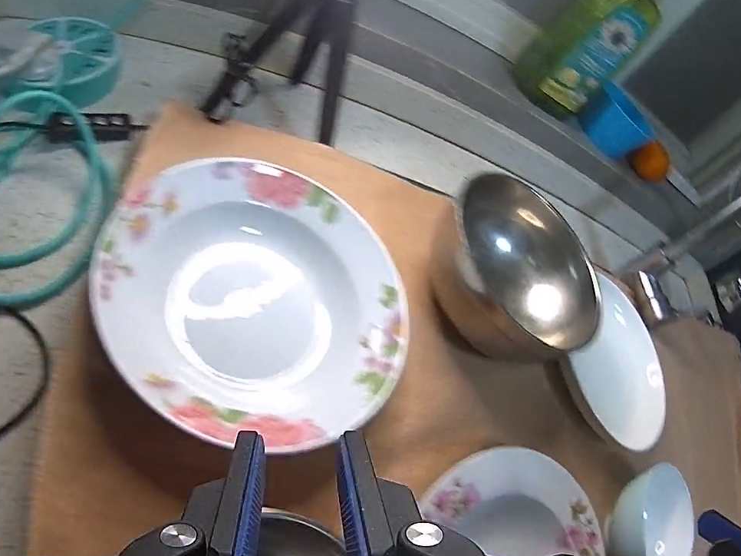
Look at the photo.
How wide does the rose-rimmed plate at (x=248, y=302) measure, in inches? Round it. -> 7 in
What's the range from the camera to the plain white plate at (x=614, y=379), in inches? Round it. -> 15 in
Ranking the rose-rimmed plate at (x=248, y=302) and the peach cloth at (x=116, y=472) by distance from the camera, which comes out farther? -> the rose-rimmed plate
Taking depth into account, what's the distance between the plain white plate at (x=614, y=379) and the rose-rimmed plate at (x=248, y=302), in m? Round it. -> 0.36 m
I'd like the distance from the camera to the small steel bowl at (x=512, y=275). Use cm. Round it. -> 34 cm
